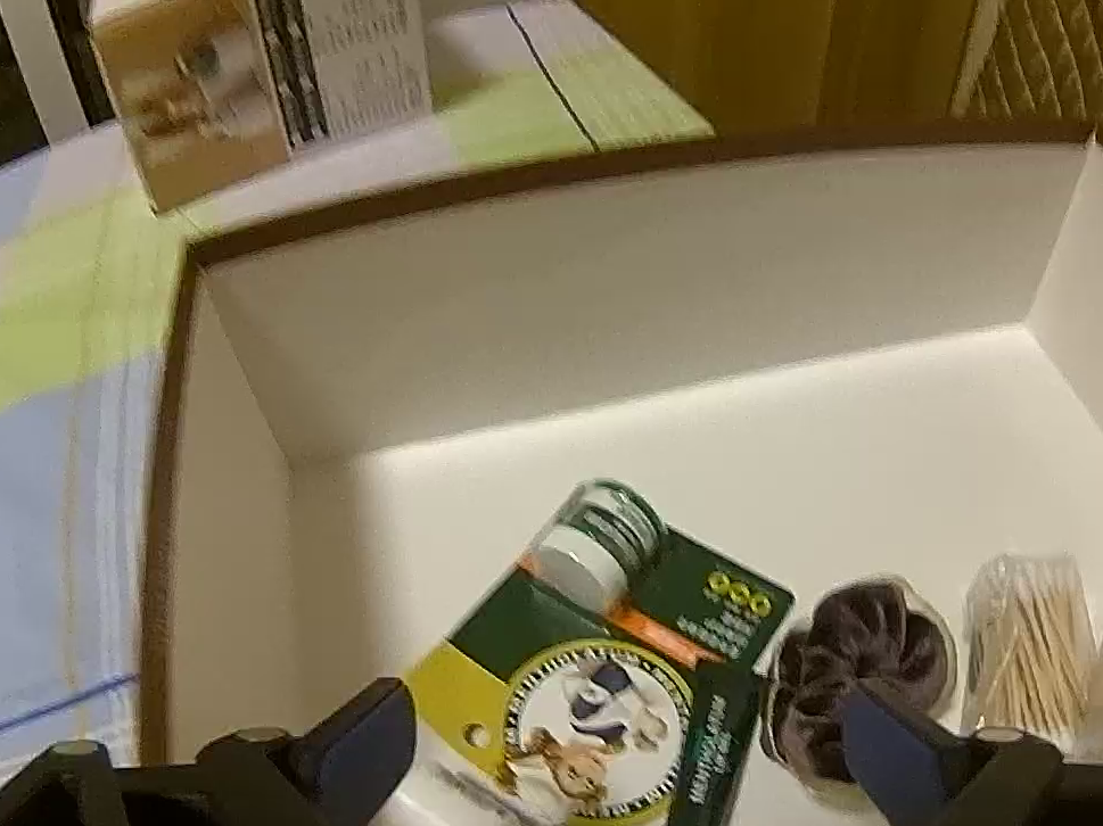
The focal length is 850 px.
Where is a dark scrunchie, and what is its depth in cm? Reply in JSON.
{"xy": [867, 632], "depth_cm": 24.0}
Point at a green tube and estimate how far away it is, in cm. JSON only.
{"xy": [722, 718], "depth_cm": 26.4}
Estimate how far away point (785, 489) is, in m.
0.324
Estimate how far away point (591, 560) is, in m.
0.268
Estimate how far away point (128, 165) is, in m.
0.475
